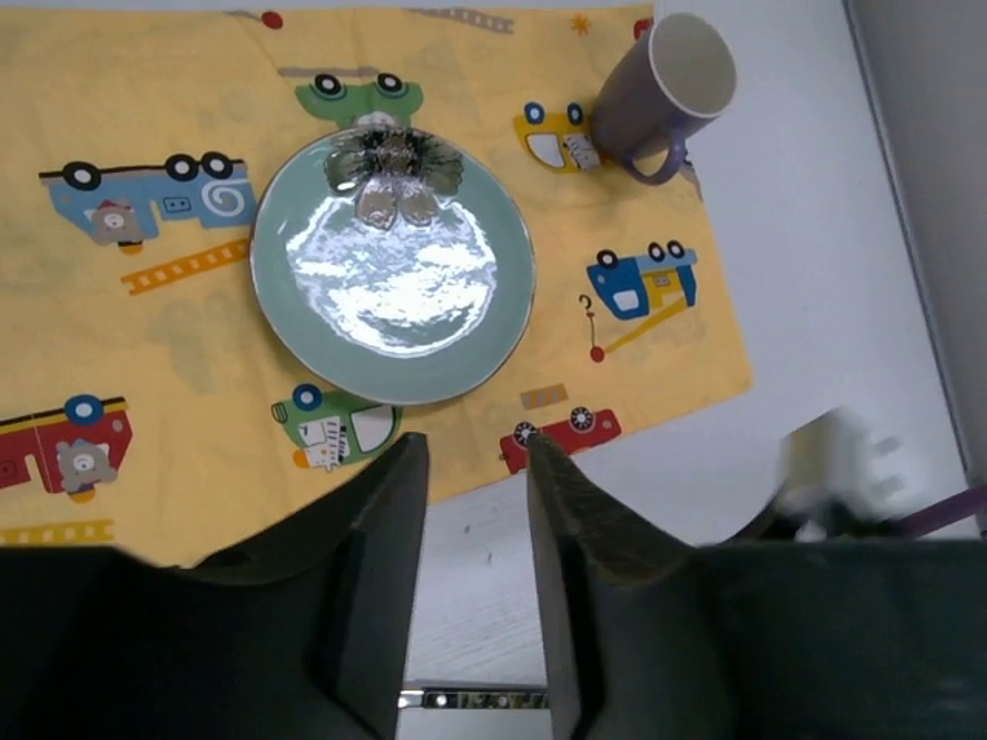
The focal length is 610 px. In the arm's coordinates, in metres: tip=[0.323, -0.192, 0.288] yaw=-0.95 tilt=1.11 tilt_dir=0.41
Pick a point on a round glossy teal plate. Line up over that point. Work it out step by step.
Round glossy teal plate: pixel (392, 261)
Where the gripper would land: (330, 471)
Gap right in the image ≈ 0.034 m
Gap up in the image ≈ 0.146 m
Image right, in the arm's axes = (cos(yaw), sin(yaw)) = (cos(-0.95), sin(-0.95)) = (0.582, -0.813)
Image up, in the arm's axes = (-sin(yaw), cos(yaw)) = (0.813, 0.582)
Move = gap right × image right + gap up × image up = 0.034 × (0.582, -0.813) + 0.146 × (0.813, 0.582) = (0.138, 0.057) m
Target = tip + move = (0.323, -0.192) + (0.138, 0.057) = (0.461, -0.135) m
Distance to move = √(0.138² + 0.057²) = 0.149 m
Lined up to begin with (within 0.02 m)? 0.149 ≥ 0.02, so no
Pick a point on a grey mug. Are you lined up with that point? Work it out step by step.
Grey mug: pixel (639, 111)
Where the gripper would land: (330, 471)
Gap right in the image ≈ 0.202 m
Gap up in the image ≈ 0.265 m
Image right, in the arm's axes = (cos(yaw), sin(yaw)) = (cos(-0.95), sin(-0.95)) = (0.582, -0.813)
Image up, in the arm's axes = (-sin(yaw), cos(yaw)) = (0.813, 0.582)
Move = gap right × image right + gap up × image up = 0.202 × (0.582, -0.813) + 0.265 × (0.813, 0.582) = (0.333, -0.010) m
Target = tip + move = (0.323, -0.192) + (0.333, -0.010) = (0.656, -0.202) m
Distance to move = √(0.333² + (-0.010)²) = 0.333 m
Lined up (within 0.02 m)? 0.333 ≥ 0.02, so no
